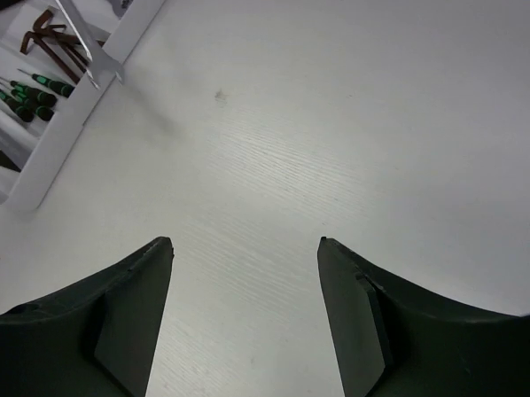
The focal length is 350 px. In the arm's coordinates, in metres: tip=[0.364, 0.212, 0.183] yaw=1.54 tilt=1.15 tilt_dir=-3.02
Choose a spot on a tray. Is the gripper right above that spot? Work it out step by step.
Tray: pixel (60, 153)
Going straight down, the gripper lands at: (310, 270)
Offset right in the image: about -0.300 m
Offset up in the image: about 0.148 m
Image right, in the arm's axes = (cos(yaw), sin(yaw)) = (cos(1.54), sin(1.54)) = (0.031, 1.000)
Image up, in the arm's axes = (-sin(yaw), cos(yaw)) = (-1.000, 0.031)
Move = offset right * image right + offset up * image up = -0.300 * (0.031, 1.000) + 0.148 * (-1.000, 0.031) = (-0.157, -0.295) m
Goal = tip + move = (0.364, 0.212) + (-0.157, -0.295) = (0.207, -0.083) m
Distance to move = sqrt((-0.157)^2 + (-0.295)^2) = 0.334 m
Lined up (within 0.02 m)? 0.334 >= 0.02, so no
